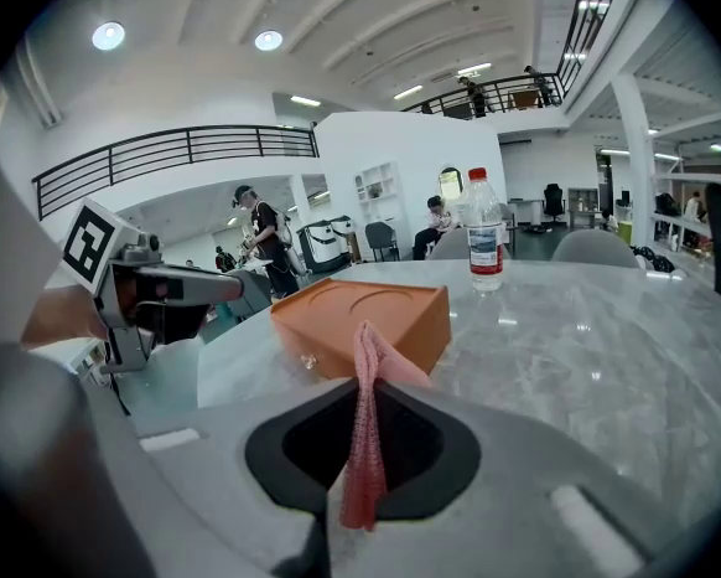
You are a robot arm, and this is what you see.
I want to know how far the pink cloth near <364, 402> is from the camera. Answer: 94 mm
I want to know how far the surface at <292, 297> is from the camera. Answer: 325 mm
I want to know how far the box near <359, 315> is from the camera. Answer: 227 mm
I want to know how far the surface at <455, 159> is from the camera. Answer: 2572 mm
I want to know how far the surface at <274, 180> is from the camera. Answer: 3715 mm
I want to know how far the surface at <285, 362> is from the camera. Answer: 284 mm
